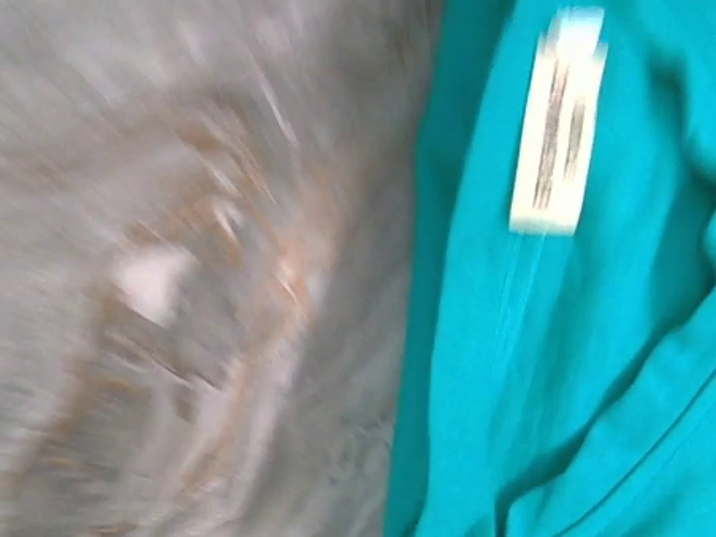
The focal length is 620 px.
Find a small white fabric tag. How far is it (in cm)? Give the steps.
Location: (559, 121)
Opposite edges: (542, 234), (576, 10)
Apparent size = √((576 − 542)² + (234 − 10)²) = 227 px
True size ≈ 5.0 cm
Depth = focal length × true size ÷ apparent size = 620 × 5.0 ÷ 227 = 13.7 cm
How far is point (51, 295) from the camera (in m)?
0.163
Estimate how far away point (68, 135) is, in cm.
16.4
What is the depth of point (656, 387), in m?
0.145
